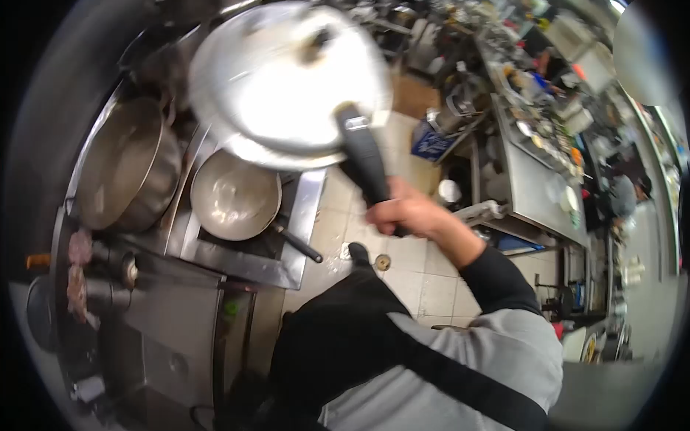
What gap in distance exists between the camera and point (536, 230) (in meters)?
0.961

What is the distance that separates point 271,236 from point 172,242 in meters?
0.340

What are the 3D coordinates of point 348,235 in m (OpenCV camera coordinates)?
(0.026, 0.132, 1.497)

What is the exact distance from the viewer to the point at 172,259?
2.029ft

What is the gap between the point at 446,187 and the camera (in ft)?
4.679

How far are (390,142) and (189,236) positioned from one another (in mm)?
1393

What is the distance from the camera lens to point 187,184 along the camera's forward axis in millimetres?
592

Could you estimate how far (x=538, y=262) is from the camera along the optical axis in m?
1.590

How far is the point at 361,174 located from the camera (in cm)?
28.2

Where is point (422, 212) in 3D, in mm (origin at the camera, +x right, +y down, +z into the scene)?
(99, -4, 282)

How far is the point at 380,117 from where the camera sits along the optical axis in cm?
29.9

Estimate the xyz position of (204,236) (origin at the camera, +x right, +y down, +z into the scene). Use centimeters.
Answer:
(-47.1, 7.0, 65.8)

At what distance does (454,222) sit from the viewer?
299 millimetres

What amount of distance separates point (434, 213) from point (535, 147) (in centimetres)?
96.9

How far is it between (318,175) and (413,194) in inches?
19.43

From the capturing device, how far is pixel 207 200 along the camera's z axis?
0.652 m
